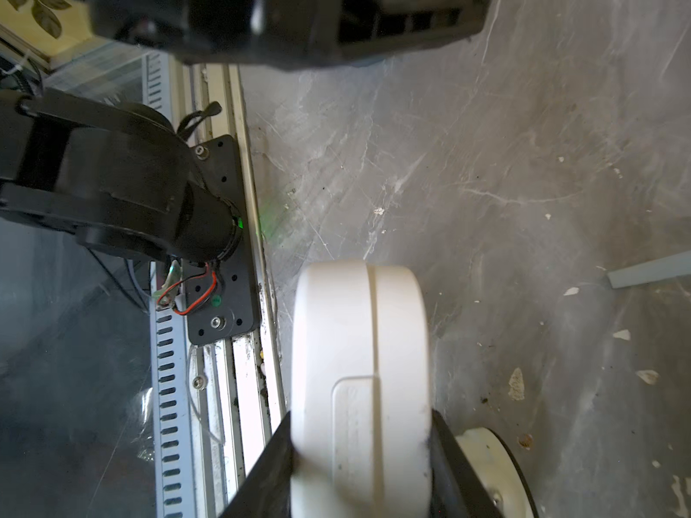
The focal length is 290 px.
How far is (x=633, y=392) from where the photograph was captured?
201 mm

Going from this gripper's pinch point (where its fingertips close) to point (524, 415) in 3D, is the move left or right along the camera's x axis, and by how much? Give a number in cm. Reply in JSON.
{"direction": "right", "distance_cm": 13.1}

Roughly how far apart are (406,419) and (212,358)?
247mm

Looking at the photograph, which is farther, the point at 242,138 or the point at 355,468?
the point at 242,138

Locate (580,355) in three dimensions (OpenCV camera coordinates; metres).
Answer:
(0.178, 0.069, 0.213)

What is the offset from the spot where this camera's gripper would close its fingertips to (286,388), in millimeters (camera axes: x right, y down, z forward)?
(-56, 56, 165)

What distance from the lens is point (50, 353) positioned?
1.061 feet

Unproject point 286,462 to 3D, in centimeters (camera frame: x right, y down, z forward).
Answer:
(-1.5, 5.0, 7.8)

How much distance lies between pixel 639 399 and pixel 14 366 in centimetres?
58.5

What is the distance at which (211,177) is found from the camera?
31.0cm

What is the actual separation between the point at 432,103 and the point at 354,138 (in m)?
0.08

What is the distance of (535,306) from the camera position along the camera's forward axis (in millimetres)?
227

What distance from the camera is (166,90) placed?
1.164ft

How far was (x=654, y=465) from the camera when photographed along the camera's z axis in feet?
0.63

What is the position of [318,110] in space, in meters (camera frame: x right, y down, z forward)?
(-0.027, -0.146, 0.311)

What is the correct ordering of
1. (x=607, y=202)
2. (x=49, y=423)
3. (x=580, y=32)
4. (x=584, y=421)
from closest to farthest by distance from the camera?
(x=584, y=421)
(x=607, y=202)
(x=580, y=32)
(x=49, y=423)

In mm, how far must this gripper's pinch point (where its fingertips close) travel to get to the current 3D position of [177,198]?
169

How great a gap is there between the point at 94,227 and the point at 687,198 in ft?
1.35

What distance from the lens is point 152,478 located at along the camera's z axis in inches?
10.56

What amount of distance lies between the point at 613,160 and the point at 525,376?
18.3 cm

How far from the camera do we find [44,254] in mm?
356

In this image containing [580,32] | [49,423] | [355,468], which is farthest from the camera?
[49,423]

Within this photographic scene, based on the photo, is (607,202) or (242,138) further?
(242,138)

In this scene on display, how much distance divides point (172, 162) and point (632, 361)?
0.34 meters

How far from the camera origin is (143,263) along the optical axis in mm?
319

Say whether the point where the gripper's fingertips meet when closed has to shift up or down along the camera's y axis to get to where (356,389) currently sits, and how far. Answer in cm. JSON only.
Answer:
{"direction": "up", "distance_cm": 1.8}

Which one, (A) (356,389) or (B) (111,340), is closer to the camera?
(A) (356,389)
